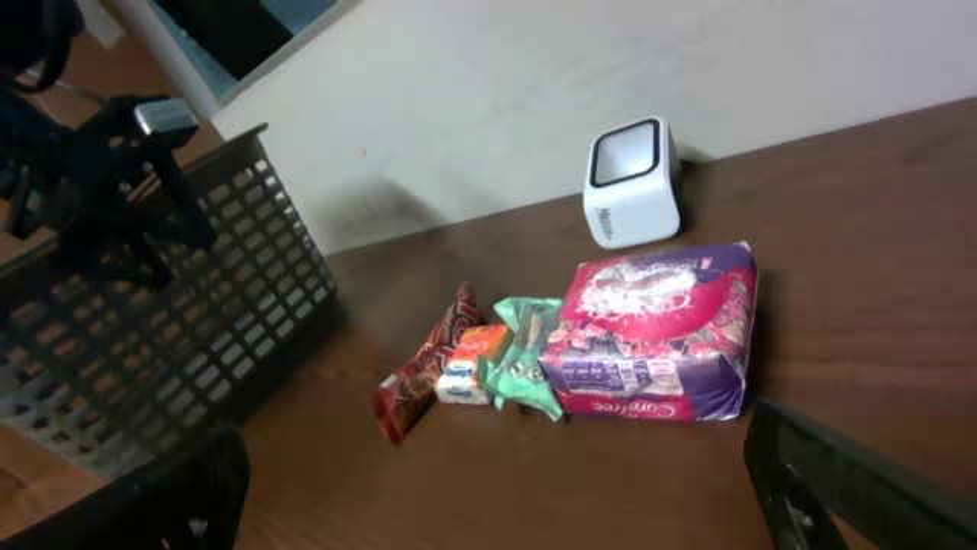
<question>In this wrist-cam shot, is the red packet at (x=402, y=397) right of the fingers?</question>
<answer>No.</answer>
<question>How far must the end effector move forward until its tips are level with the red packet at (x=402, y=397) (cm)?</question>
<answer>27 centimeters.</answer>
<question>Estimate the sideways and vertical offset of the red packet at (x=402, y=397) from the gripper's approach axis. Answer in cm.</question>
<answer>7 centimeters left / 20 centimeters down.</answer>
